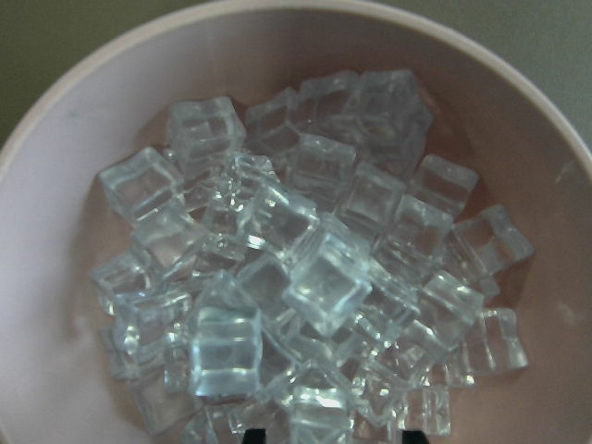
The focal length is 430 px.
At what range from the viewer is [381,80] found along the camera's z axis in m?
0.142

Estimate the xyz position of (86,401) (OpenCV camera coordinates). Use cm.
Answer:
(-8.4, 7.3, 17.1)

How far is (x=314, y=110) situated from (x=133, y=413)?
0.491 ft

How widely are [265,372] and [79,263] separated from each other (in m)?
0.086

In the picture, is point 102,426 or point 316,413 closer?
point 316,413

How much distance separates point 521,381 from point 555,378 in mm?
16

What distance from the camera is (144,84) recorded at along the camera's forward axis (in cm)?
13.4

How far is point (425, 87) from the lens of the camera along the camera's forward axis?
13.8 cm

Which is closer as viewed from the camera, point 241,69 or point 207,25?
point 207,25

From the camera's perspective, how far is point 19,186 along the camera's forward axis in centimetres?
12.7

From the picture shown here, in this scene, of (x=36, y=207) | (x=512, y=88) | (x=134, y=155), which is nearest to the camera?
(x=512, y=88)

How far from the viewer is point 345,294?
0.447ft

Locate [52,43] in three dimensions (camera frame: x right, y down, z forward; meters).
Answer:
(-0.117, -0.085, 0.203)

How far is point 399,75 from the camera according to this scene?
0.137 m

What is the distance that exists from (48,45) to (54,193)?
0.334ft

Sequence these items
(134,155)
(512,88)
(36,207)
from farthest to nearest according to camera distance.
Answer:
(134,155) → (36,207) → (512,88)

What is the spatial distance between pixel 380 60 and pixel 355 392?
0.128 metres

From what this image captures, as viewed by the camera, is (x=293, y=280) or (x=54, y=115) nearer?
(x=54, y=115)

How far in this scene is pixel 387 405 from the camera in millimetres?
177

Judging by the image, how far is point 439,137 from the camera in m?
0.160

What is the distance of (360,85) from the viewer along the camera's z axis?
5.79 inches

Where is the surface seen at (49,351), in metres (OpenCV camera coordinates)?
(-0.093, 0.049, 0.161)

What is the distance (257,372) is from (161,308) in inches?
1.85
